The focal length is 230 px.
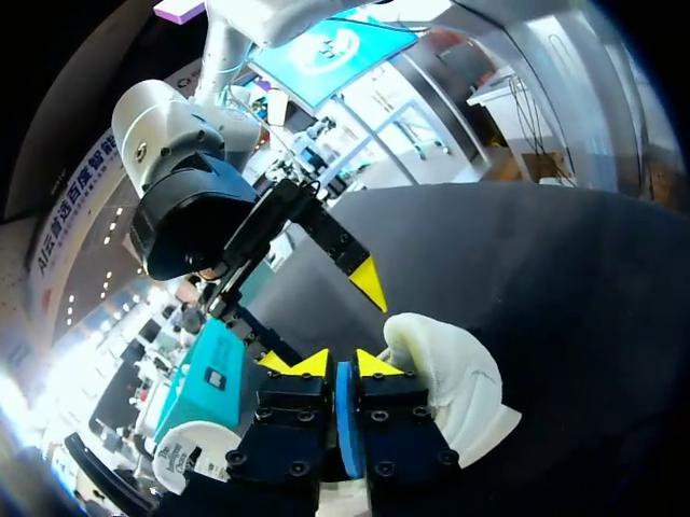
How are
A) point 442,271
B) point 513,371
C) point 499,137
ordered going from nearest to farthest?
point 513,371
point 442,271
point 499,137

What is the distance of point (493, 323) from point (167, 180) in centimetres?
26.4

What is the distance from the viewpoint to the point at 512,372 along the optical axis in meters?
0.13

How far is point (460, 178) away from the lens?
165.3cm

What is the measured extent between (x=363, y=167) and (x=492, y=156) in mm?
2984

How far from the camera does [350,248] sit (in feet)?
0.48

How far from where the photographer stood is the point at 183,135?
12.7cm

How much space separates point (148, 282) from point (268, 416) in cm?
651.0

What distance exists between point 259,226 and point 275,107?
5762 millimetres

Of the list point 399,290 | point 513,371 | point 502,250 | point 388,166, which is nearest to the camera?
point 513,371

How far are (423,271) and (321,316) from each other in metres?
0.21

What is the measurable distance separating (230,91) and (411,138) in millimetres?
2969

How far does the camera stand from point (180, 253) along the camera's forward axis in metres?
0.11

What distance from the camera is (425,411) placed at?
0.07m

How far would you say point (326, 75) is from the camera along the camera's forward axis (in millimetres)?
1064

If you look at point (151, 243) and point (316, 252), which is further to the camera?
point (316, 252)

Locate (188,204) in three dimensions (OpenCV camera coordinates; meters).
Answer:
(-0.075, -0.029, 0.089)

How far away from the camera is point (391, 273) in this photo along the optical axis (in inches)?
13.72

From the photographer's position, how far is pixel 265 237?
5.91 inches

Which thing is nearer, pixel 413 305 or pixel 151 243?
pixel 151 243

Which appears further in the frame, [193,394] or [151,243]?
[193,394]

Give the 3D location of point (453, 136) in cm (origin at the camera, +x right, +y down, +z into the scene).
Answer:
(93.1, -108.2, 155.2)

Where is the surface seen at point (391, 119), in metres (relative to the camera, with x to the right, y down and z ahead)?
(0.489, -1.464, 1.935)
